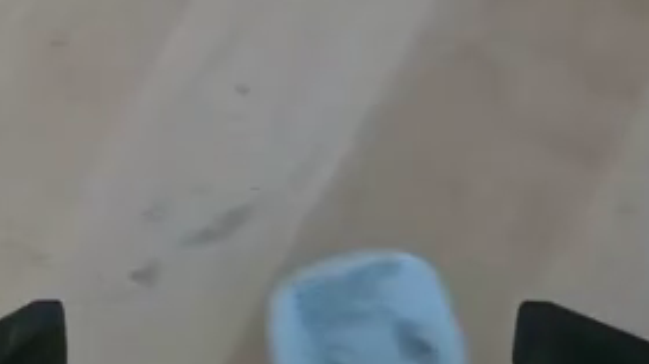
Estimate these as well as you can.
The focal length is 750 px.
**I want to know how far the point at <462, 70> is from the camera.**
0.161 m

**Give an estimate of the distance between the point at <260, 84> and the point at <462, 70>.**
0.042 m

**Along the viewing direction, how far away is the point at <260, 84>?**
0.155 m

